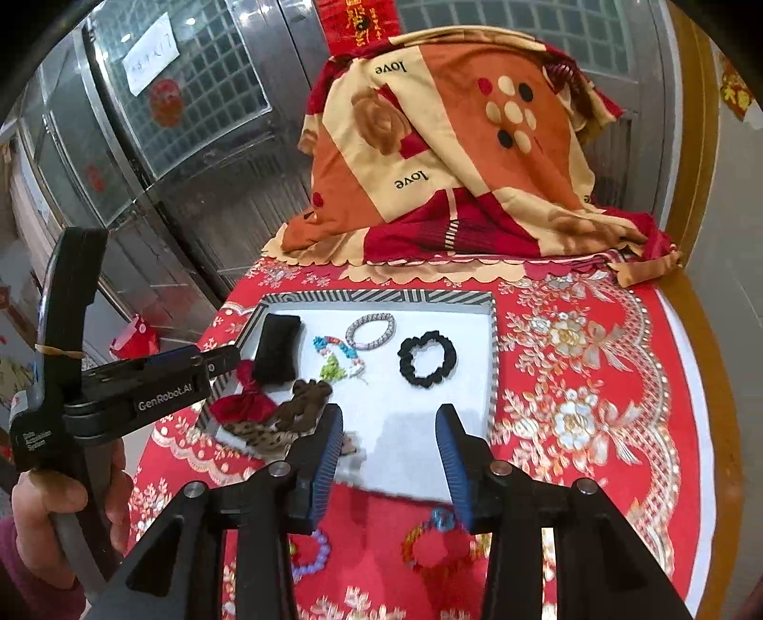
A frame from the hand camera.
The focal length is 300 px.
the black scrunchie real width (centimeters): 6.4
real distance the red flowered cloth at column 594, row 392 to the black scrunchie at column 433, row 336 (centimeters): 19.4
